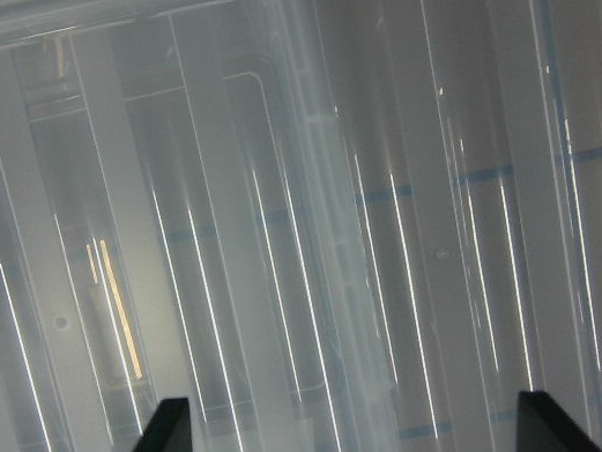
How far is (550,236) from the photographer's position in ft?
1.076

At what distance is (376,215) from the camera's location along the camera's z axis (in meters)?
0.334

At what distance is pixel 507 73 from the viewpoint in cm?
31.4

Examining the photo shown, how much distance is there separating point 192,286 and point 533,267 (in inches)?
8.54

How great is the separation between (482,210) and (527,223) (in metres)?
0.029

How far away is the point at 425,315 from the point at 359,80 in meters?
0.152

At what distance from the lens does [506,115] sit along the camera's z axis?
318mm

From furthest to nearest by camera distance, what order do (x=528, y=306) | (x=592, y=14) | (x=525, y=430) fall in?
(x=528, y=306) → (x=592, y=14) → (x=525, y=430)

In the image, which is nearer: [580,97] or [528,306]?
[580,97]

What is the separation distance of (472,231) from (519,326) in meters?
0.069

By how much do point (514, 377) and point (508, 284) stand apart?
6.1 centimetres

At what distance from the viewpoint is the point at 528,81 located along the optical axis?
1.030 feet

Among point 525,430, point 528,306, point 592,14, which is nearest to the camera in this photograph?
point 525,430

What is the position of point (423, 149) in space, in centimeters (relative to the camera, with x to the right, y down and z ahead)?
(7.4, -4.6, 32.4)

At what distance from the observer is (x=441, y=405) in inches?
13.86

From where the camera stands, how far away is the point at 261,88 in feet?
1.078

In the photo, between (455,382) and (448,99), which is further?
(455,382)

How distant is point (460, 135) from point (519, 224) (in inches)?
2.61

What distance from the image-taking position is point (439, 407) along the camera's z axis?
13.88 inches

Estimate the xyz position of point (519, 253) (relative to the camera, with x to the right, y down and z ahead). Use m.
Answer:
(0.135, 0.017, 0.332)

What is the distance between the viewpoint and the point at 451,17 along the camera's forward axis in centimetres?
31.1

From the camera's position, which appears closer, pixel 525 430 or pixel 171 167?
pixel 525 430

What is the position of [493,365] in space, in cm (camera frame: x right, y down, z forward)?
(12.4, 9.0, 34.5)
